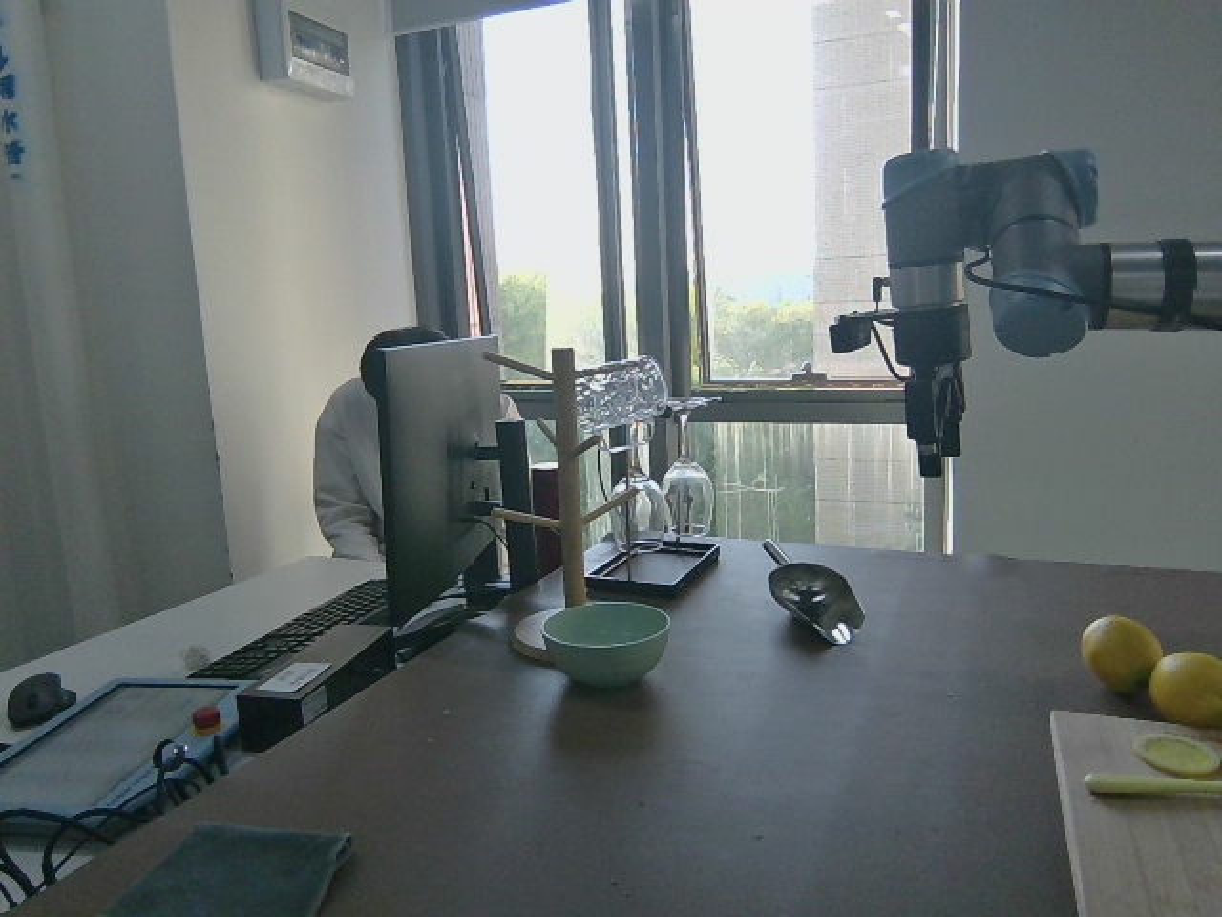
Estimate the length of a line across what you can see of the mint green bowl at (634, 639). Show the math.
True size ≈ 11.7 cm
Edges: (547, 644), (665, 644)
Size in pixels = 665 - 547 = 118 px
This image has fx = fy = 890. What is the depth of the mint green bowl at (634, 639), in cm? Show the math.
Distance from the camera = focal length · true size / size in pixels = 890 · 11.7 / 118 = 88.2 cm
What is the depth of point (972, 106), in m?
2.21
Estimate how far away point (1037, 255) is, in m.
0.79
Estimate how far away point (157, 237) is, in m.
2.20
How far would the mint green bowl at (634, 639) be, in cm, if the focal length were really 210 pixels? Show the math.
Distance from the camera = focal length · true size / size in pixels = 210 · 11.7 / 118 = 20.8 cm
